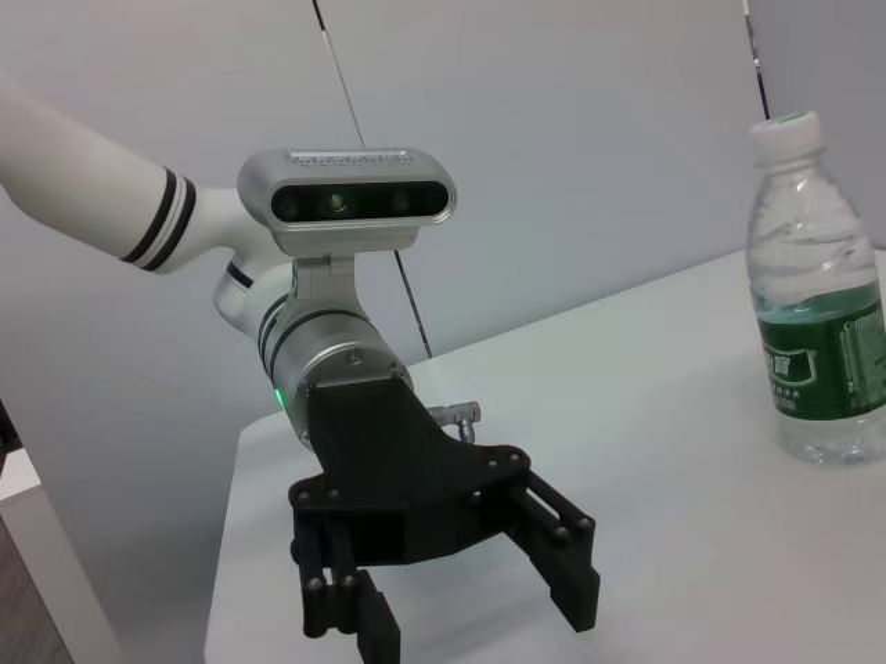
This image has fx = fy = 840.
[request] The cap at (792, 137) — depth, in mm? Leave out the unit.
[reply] 393
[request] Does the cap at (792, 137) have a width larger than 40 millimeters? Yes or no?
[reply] no
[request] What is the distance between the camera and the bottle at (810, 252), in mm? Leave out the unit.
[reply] 401
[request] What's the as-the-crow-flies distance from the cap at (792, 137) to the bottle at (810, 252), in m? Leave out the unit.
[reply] 0.055
